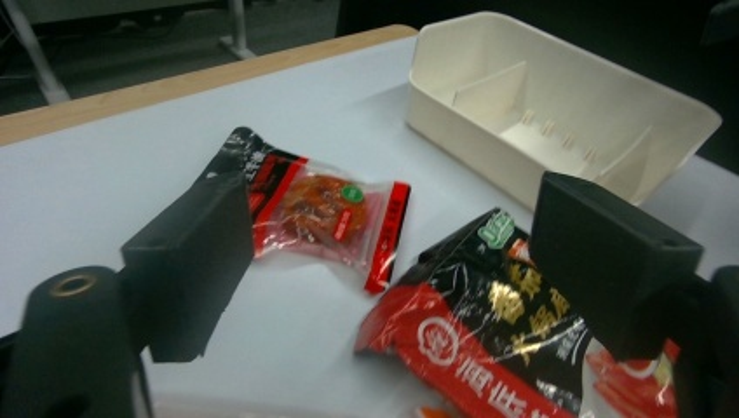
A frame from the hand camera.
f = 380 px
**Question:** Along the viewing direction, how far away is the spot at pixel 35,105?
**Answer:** The depth is 52.7 inches.

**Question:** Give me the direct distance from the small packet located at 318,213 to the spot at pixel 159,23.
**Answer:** That's roughly 82.2 inches.

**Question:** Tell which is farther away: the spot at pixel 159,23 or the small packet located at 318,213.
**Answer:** The spot at pixel 159,23 lies farther out.

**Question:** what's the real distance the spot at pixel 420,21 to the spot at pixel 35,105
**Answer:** Best guess: 54.8 inches.

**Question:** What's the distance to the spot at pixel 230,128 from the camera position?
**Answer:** The spot at pixel 230,128 sits about 13.7 inches away.

